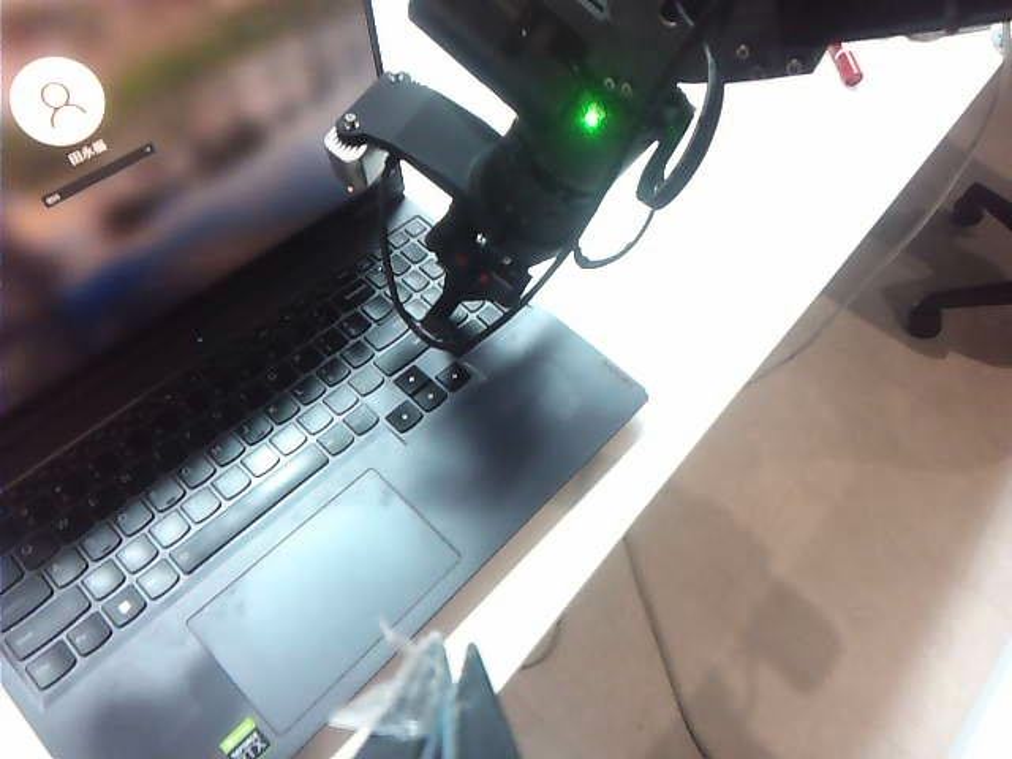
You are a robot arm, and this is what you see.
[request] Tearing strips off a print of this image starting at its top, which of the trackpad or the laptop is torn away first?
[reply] the laptop
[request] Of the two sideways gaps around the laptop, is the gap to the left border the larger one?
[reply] no
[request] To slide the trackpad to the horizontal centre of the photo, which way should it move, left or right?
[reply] right
